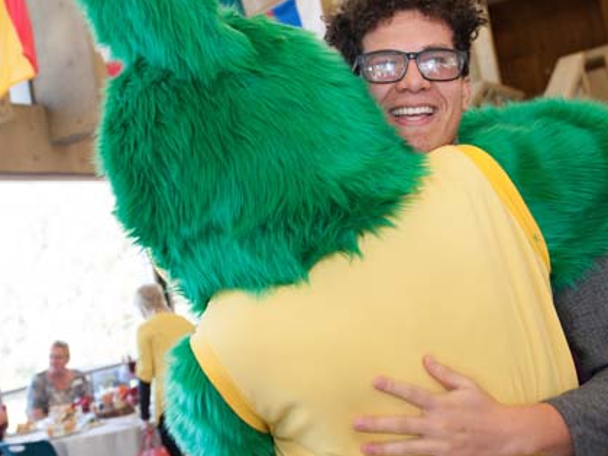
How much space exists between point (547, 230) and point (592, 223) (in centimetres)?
6

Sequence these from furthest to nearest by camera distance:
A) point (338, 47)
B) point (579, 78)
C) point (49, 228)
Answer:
point (579, 78) → point (49, 228) → point (338, 47)

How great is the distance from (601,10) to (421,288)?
13.8m

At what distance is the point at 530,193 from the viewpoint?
2.88ft

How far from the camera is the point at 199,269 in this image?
84cm

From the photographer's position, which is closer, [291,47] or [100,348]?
[291,47]

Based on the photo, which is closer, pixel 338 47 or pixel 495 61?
pixel 338 47

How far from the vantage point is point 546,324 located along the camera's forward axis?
33.5 inches

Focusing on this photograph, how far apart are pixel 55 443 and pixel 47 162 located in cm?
346

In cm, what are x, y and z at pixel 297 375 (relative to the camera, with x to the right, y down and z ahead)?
(-1, 15, 79)

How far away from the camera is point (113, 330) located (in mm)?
8844

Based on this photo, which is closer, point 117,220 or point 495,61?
point 117,220

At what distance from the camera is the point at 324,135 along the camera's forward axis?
0.78 meters

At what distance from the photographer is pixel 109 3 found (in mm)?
784

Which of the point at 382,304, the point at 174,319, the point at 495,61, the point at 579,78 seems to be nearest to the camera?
the point at 382,304

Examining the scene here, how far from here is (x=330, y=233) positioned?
0.78 meters

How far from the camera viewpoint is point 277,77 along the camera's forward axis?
2.62 feet

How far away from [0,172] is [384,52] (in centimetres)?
723

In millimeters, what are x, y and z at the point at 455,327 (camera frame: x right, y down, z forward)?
(156, 103, 799)

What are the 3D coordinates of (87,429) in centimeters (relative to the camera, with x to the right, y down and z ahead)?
(-159, 148, 579)

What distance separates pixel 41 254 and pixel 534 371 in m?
7.92

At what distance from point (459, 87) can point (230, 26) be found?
371mm

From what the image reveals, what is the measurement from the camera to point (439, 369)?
799mm
